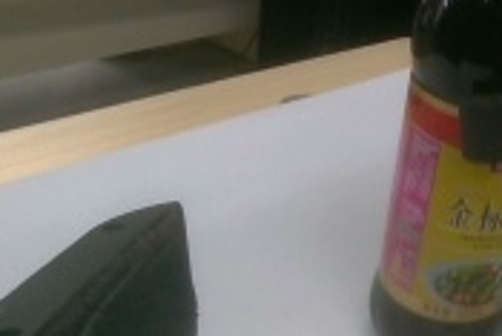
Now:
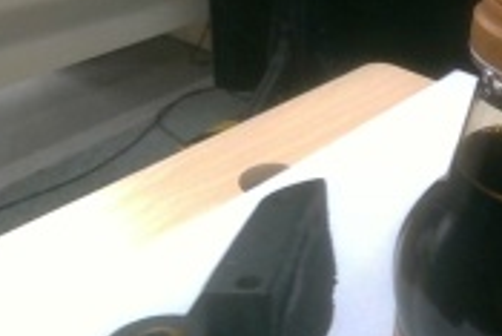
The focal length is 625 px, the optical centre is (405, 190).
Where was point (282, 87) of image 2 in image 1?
hidden
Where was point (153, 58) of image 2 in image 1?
[200, 61]
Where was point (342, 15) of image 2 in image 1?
[383, 27]
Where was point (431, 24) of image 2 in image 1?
hidden
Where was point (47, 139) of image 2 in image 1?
hidden
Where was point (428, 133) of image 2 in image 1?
hidden
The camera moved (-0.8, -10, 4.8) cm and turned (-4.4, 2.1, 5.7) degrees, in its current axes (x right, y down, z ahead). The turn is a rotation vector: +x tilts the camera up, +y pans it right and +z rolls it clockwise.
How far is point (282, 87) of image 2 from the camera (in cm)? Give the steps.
Match in image 1: hidden, so can't triangulate
Estimated depth ≈ 163.4 cm
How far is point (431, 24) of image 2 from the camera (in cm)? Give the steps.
Match in image 1: hidden, so can't triangulate
Estimated depth ≈ 125.7 cm
